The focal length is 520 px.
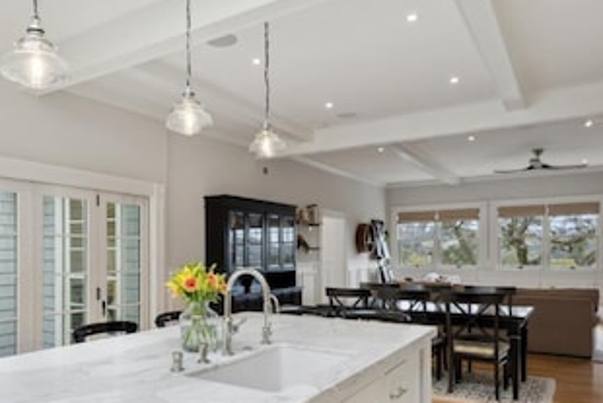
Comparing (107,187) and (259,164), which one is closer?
(107,187)

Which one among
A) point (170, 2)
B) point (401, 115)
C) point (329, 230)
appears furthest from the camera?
point (329, 230)

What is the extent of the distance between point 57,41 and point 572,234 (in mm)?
10757

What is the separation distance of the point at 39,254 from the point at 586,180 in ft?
35.2

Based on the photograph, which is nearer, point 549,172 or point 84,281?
point 84,281

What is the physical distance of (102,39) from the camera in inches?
136

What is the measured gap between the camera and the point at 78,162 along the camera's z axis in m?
4.41

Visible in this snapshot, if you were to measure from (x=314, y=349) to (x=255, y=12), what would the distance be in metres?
1.79

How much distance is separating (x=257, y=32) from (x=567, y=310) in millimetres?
5418

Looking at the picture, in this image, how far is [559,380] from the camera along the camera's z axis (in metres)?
5.79

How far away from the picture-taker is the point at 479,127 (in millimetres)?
5965

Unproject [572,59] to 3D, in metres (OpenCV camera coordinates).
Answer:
(2.11, -1.10, 4.73)

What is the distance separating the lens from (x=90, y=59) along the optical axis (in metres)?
3.49

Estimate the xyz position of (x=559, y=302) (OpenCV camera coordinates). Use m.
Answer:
(3.12, 1.31, 7.01)

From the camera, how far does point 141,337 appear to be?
2.63m

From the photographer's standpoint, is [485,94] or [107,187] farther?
[485,94]

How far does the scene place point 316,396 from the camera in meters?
1.63

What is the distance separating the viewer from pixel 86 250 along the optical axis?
4.45 m

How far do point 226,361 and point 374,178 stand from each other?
30.9 ft

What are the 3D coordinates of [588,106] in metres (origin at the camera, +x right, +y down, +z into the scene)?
(2.56, -0.83, 5.41)

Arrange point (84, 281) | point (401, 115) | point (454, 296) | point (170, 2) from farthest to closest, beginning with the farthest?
point (401, 115), point (454, 296), point (84, 281), point (170, 2)

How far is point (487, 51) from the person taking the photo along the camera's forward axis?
4.02 m

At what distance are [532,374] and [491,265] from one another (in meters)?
6.10
